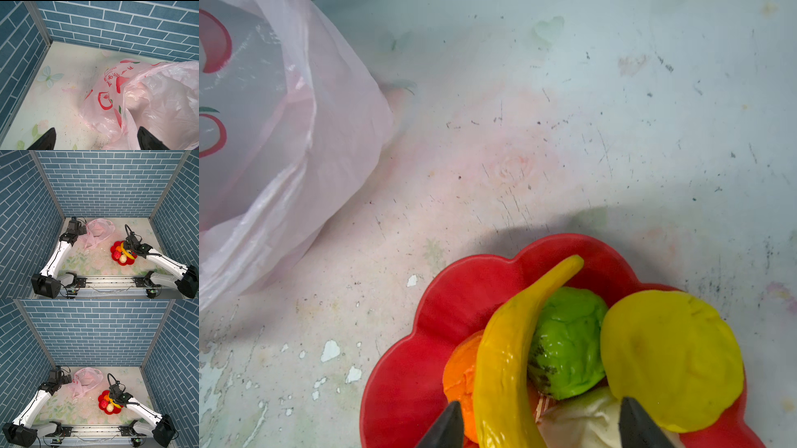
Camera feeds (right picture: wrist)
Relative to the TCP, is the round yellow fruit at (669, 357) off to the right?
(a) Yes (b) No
(a)
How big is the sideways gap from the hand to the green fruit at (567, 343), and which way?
1.9 centimetres right
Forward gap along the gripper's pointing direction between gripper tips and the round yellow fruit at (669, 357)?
2.8 centimetres
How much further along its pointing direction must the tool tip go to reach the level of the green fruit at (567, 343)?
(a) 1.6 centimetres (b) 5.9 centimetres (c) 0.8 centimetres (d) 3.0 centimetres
(b)
